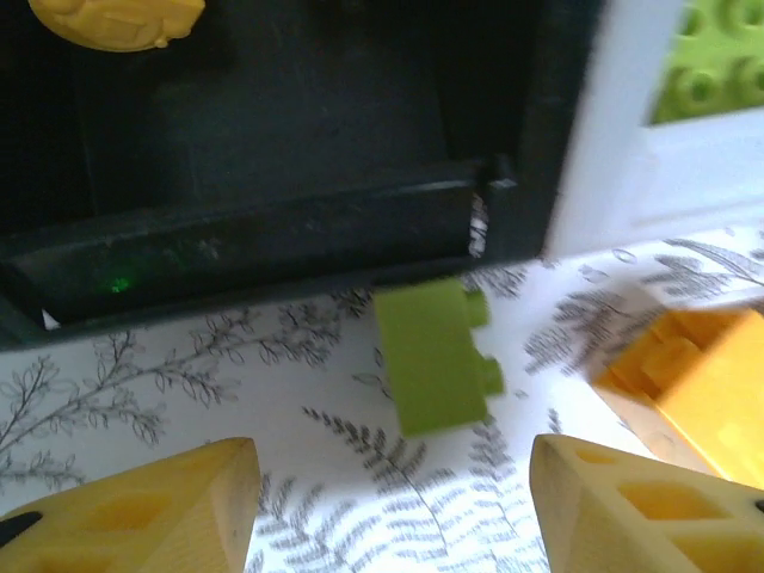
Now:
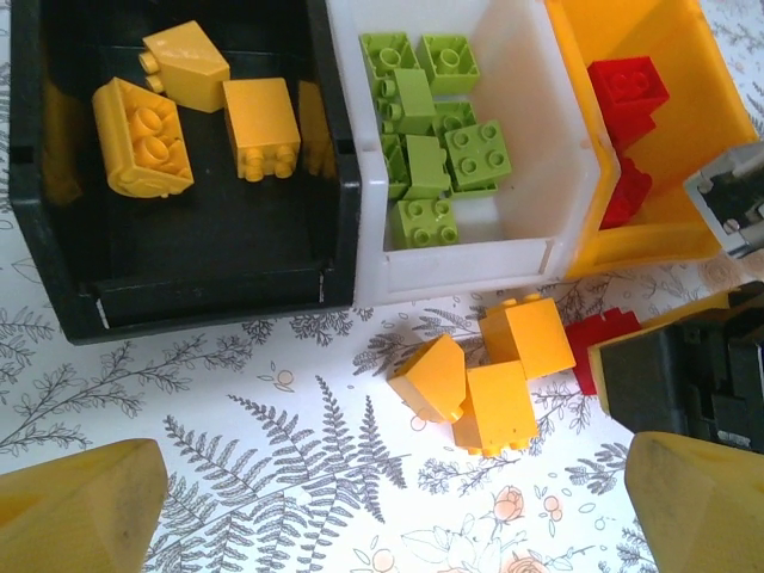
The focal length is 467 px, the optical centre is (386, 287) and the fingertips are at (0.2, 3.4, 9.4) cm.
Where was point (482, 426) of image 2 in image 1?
out of view
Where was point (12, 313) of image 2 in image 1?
out of view
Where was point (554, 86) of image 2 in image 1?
out of view
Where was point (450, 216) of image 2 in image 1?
[761, 35]
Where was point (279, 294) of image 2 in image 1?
[383, 241]
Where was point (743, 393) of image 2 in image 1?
out of view
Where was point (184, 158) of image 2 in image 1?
out of view
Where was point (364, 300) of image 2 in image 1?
[570, 244]
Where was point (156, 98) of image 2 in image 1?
out of view
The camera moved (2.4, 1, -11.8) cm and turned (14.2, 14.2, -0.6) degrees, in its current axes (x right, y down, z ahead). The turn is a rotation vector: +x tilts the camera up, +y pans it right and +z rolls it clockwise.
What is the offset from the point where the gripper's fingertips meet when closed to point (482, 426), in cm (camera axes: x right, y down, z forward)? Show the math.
Same point in image 1: out of view, so can't triangulate
Depth by eye ≈ 22.2 cm
Right of the camera = (x - centre x) · depth / focal length = (482 - 386) · 22.2 / 467 = 4.6 cm
Down from the camera = (y - centre y) · depth / focal length = (426 - 287) · 22.2 / 467 = 6.6 cm
From the fingertips = (right, down, depth) - fingertips = (4.6, 6.6, 22.2) - (0.2, 3.4, 9.4) = (4.4, 3.2, 12.8) cm
If I closed now, would that point be between the fingertips? no
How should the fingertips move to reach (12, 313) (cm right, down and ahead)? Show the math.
Same point in image 1: out of view, so can't triangulate
Depth by eye ≈ 20.9 cm
Right of the camera ≈ -17.0 cm
Down from the camera ≈ 1.2 cm
From the fingertips = (right, down, depth) - fingertips = (-17.0, 1.2, 20.9) - (0.2, 3.4, 9.4) = (-17.2, -2.2, 11.5) cm
If I closed now, would that point be between the fingertips? no
